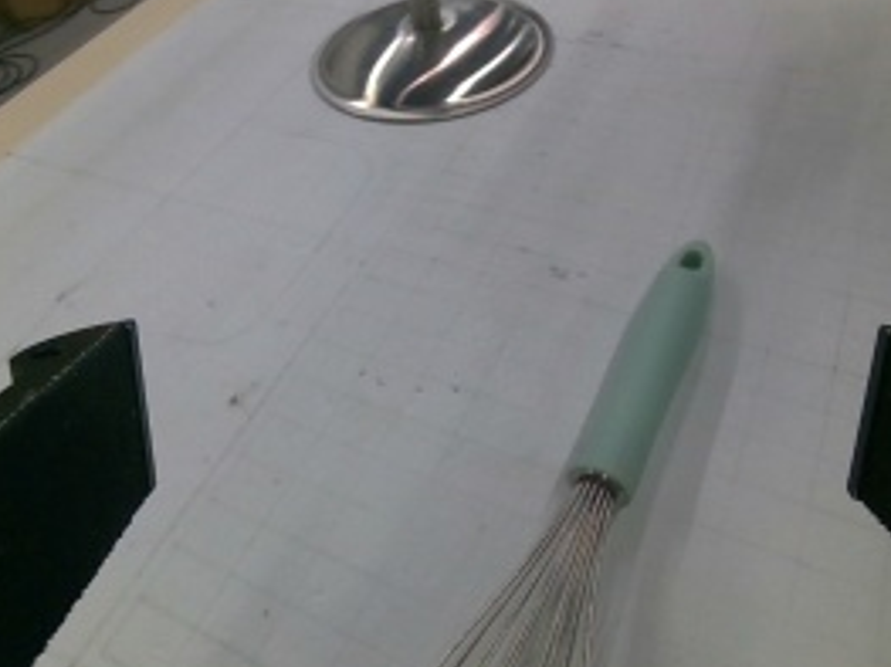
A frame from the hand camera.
- Facing the lens head-on, would the pale green handle be off to your right or left?
- Left
- Where should a robot be, right or left of the pale green handle, to pull it away from the side edge of the picture it's nearest?
- Left
